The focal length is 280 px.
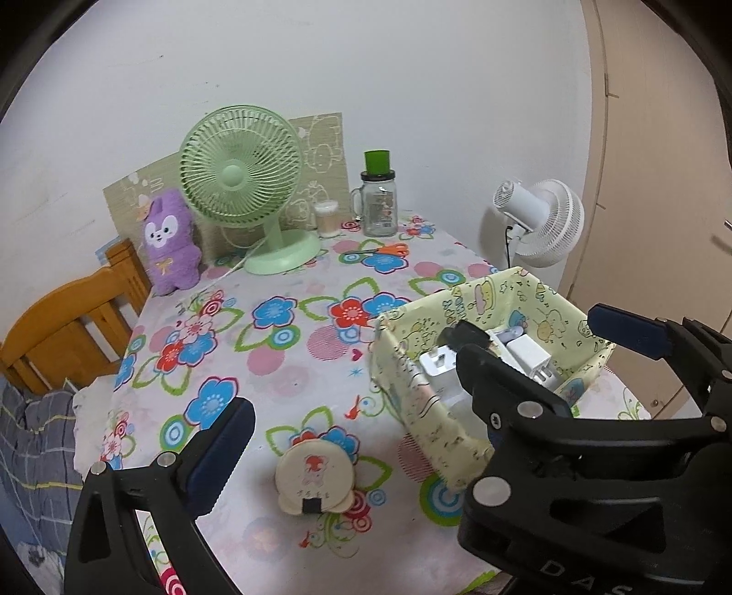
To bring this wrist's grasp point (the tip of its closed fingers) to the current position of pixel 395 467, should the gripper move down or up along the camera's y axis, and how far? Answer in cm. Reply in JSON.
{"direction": "down", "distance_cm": 10.2}

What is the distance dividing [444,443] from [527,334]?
203 millimetres

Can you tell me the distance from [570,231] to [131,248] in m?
1.112

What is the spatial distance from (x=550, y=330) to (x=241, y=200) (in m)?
0.463

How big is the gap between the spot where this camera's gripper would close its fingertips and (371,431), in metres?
0.157

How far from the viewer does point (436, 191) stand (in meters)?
0.724

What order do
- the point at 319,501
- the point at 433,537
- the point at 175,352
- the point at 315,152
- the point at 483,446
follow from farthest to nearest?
the point at 315,152 > the point at 175,352 > the point at 319,501 > the point at 433,537 > the point at 483,446

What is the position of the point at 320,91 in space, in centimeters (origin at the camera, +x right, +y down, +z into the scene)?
(-10.9, -50.6, 46.4)

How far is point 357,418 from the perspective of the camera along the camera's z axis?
28.0cm

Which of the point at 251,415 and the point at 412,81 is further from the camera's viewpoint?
the point at 412,81

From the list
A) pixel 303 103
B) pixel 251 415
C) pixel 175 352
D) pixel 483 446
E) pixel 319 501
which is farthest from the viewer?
pixel 303 103

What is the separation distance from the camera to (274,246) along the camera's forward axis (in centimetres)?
54.1

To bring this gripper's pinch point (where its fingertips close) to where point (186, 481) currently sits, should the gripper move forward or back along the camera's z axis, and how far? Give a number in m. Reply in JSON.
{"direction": "back", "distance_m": 0.072}

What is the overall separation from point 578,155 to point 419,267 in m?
1.004

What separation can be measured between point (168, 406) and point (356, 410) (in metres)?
0.256

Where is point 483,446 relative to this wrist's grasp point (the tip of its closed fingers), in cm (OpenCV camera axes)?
(7.0, 4.2, 1.9)

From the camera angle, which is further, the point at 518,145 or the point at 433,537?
the point at 518,145

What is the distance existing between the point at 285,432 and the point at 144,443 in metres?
0.205

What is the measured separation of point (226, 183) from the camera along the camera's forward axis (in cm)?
35.0

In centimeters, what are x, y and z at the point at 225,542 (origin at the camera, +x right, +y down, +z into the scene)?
(-13.4, 20.7, 17.5)

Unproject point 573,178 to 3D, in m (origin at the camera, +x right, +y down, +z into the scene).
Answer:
(0.848, -0.587, 0.826)

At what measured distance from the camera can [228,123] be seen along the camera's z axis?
0.301 meters

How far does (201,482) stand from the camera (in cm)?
6.4

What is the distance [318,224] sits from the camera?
0.603m

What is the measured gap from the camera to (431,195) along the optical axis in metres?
0.726

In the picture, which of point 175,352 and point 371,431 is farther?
point 175,352

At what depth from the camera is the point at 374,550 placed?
17.6 centimetres
